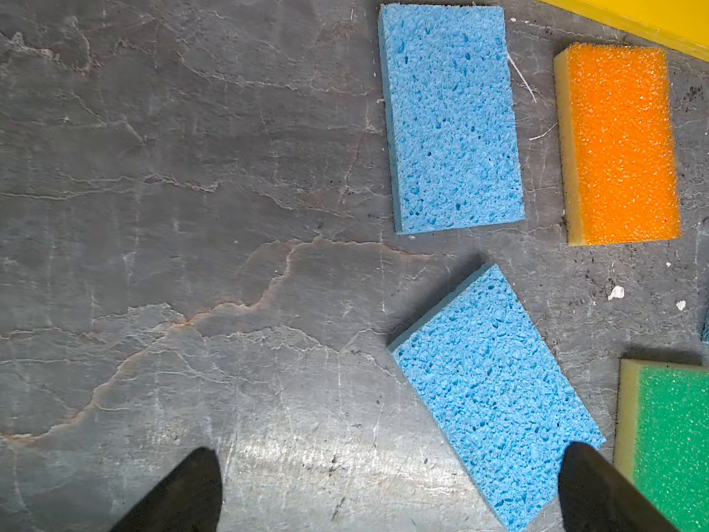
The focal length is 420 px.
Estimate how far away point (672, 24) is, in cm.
28.6
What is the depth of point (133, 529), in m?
0.07
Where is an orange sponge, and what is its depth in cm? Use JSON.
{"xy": [614, 86], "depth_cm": 26.0}
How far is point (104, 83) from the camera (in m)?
0.21
